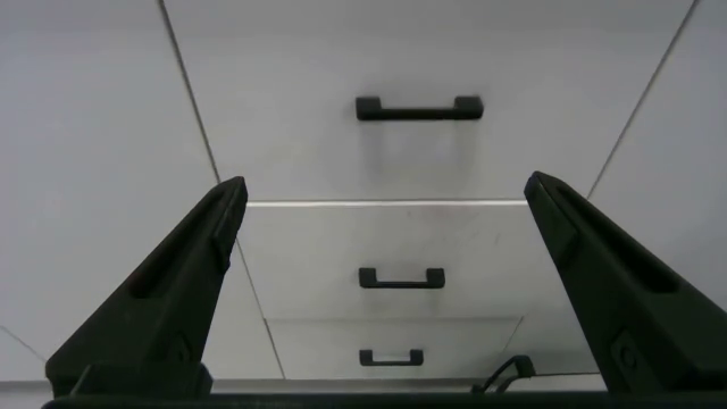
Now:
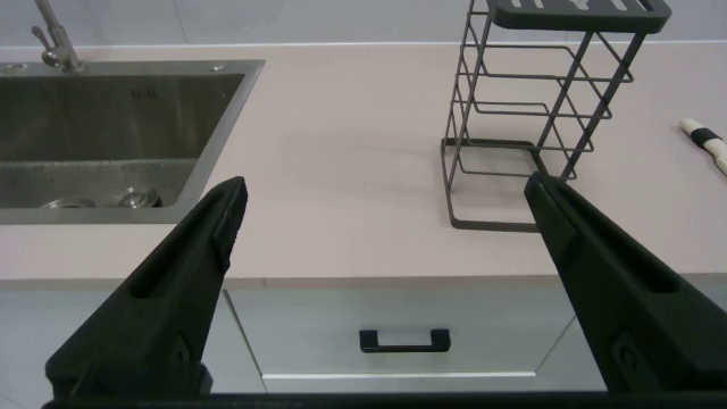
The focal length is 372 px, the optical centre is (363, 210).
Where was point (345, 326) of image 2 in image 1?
[331, 50]
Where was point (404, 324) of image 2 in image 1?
[417, 43]
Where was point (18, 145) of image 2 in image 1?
out of view
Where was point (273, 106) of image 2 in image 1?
out of view
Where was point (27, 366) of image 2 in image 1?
out of view
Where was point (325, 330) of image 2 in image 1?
[302, 61]
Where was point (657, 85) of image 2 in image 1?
out of view
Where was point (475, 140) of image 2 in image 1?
out of view
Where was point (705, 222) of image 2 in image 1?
out of view
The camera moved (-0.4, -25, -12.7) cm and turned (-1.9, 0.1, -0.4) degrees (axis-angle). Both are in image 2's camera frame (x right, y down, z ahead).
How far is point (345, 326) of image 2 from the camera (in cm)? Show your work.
Same point in image 1: (331, 50)
Lens distortion: small
With the camera's turn undone = (331, 50) rotated by (1.9, -0.1, 0.4) degrees = (331, 35)
Parallax in y = 35 − 326 = -291 px
Pixels from centre = 35 − 210 = -175 px
Depth = (focal length × move down − pixels from centre × move ahead) / parallax = (372 × (-25) − (-175) × (-12.7)) / (-291) = (-9300 − 2222.5) / (-291) = -11522.5 / (-291) = 39.6 cm
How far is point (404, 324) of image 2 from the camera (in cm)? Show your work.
Same point in image 1: (417, 43)
Lens distortion: small
With the camera's turn undone = (417, 43) rotated by (1.9, -0.1, 0.4) degrees = (418, 28)
Parallax in y = 28 − 324 = -296 px
Pixels from centre = 28 − 210 = -182 px
Depth = (focal length × move down − pixels from centre × move ahead) / parallax = (372 × (-25) − (-182) × (-12.7)) / (-296) = (-9300 − 2311.4) / (-296) = -11611.4 / (-296) = 39.2 cm
